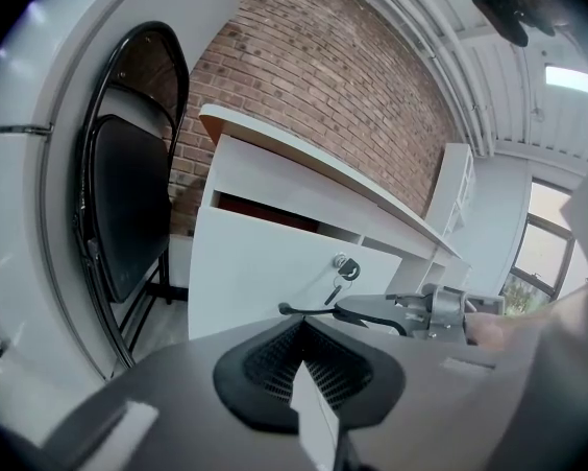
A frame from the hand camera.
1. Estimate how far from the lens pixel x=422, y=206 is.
1.409 m
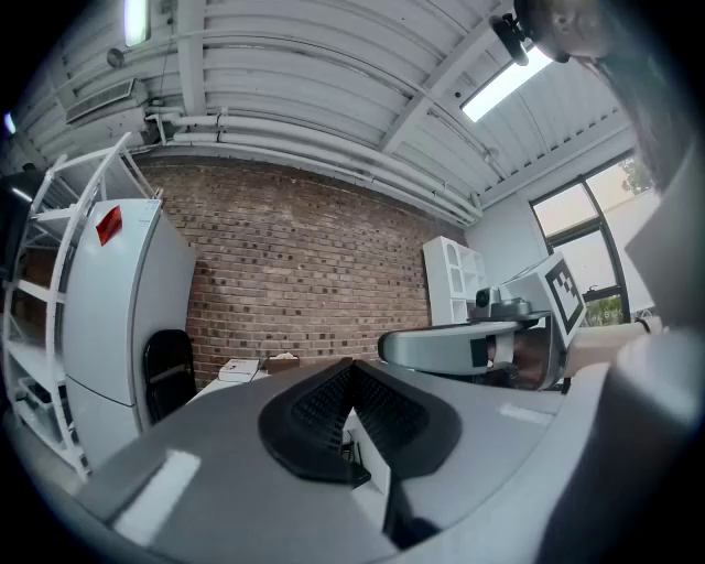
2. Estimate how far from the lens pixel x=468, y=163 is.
1.771 m
